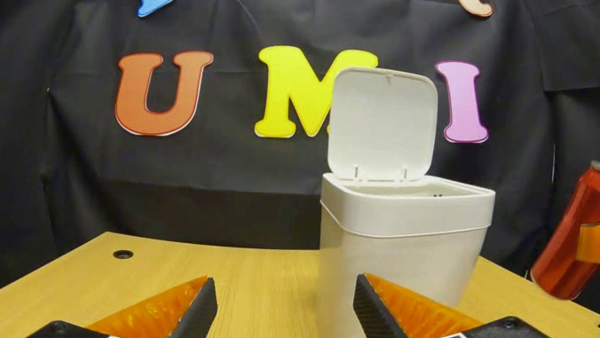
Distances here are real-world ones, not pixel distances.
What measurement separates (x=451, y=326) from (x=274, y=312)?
1.362ft

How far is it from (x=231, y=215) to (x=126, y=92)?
1.732 feet

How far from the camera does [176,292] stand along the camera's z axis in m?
0.119

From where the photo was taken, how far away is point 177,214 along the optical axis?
73.9 cm

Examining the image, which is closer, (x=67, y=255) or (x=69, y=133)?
(x=67, y=255)

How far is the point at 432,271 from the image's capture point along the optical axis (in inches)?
10.65

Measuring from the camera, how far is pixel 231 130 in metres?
0.762

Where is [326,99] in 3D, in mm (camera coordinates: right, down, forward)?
(77, -227, 795)

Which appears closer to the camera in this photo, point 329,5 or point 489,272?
point 489,272

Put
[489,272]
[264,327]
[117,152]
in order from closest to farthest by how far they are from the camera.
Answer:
[264,327], [489,272], [117,152]

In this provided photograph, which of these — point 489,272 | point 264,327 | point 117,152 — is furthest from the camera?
point 117,152

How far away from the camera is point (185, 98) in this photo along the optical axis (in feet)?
2.445

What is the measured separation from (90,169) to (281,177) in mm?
590

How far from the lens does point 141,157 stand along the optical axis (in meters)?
0.724

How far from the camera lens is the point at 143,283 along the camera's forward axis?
1.483ft

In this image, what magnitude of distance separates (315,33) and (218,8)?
13.03 inches

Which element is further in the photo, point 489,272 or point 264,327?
point 489,272

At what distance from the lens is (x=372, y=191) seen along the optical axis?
45.0 cm

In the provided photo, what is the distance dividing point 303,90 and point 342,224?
1.944 ft

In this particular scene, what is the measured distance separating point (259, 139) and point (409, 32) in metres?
0.669

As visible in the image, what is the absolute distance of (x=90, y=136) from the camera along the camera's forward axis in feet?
2.238

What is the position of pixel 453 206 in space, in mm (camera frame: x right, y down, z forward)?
(158, 44, 258)

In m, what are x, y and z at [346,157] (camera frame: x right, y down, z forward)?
(0.075, -0.021, 0.452)
